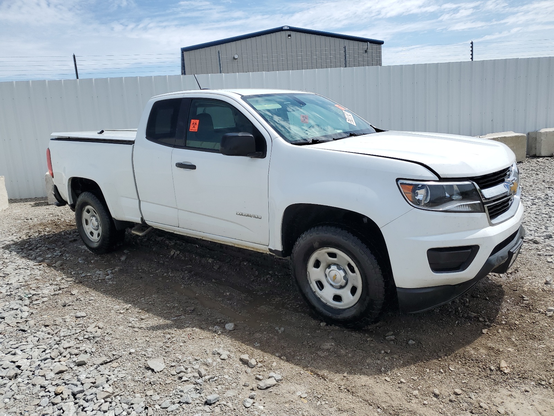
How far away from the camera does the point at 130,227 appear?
5848 millimetres

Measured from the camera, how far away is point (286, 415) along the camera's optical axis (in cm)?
270

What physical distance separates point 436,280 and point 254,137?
74.4 inches

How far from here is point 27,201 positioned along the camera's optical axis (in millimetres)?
9695

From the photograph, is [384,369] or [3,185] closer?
[384,369]

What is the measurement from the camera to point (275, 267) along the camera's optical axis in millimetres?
5090

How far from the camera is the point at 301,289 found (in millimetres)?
3734

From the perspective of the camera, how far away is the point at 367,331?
3.63 m

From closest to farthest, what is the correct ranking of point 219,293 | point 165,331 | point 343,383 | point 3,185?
point 343,383
point 165,331
point 219,293
point 3,185

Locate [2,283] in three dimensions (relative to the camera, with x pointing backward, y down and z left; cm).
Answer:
(-504, 85, 309)

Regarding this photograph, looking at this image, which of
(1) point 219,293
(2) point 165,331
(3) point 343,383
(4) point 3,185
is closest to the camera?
(3) point 343,383

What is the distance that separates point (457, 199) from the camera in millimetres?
3066

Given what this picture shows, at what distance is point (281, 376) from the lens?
3.09m

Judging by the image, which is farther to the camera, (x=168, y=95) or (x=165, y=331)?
(x=168, y=95)

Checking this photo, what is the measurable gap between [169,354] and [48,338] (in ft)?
3.85

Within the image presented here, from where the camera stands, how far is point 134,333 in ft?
12.4

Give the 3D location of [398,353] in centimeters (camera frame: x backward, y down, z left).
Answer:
(-332, 108, -90)

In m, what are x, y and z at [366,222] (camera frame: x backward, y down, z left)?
(-3.47, 0.11, -0.69)

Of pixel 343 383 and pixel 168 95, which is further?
pixel 168 95

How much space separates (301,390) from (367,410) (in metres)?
0.44

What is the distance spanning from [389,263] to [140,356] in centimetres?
202

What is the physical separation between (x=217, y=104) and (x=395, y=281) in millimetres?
2395

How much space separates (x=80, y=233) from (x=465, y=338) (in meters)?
4.82
